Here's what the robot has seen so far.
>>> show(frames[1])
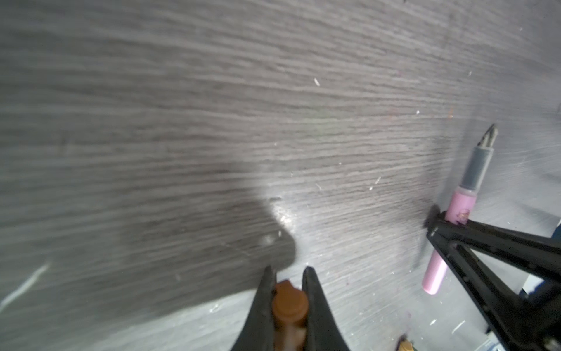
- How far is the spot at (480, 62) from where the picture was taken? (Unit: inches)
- approximately 4.5 inches
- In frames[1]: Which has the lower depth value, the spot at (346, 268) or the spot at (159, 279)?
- the spot at (159, 279)
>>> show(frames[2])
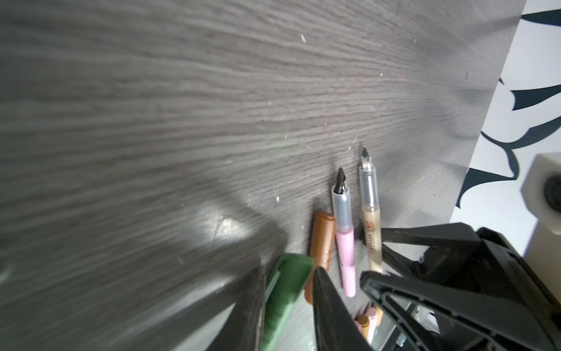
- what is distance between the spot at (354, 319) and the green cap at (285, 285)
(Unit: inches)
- approximately 7.2 inches
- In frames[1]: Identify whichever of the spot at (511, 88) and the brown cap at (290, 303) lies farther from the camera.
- the spot at (511, 88)
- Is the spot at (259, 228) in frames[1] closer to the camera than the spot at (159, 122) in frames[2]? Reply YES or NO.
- NO
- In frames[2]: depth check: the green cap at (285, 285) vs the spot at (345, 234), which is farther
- the spot at (345, 234)
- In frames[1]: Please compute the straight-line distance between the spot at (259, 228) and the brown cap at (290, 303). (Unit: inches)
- approximately 1.2 inches
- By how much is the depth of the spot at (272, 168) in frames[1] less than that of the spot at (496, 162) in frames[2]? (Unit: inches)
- 16.4 inches
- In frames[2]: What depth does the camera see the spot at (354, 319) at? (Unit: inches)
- approximately 8.6 inches
